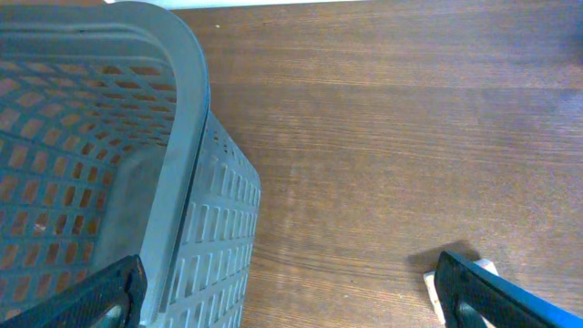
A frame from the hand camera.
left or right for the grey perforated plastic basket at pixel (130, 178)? left
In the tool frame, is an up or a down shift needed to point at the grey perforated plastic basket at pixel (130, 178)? down
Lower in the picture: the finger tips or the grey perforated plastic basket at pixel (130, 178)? the finger tips
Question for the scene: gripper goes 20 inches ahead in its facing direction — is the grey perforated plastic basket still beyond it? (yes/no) no
